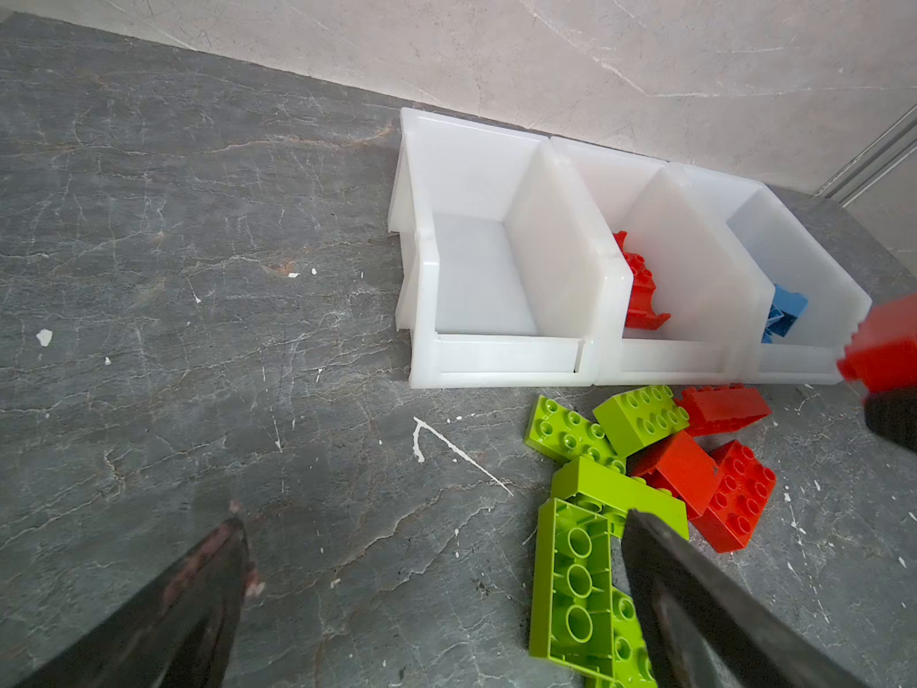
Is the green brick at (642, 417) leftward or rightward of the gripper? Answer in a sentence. With respect to the fingers, the green brick at (642, 417) is located on the right.
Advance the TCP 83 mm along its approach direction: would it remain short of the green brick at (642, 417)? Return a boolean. True
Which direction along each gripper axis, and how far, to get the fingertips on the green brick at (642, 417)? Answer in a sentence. It's 128 mm to the right, 69 mm down and 130 mm forward.
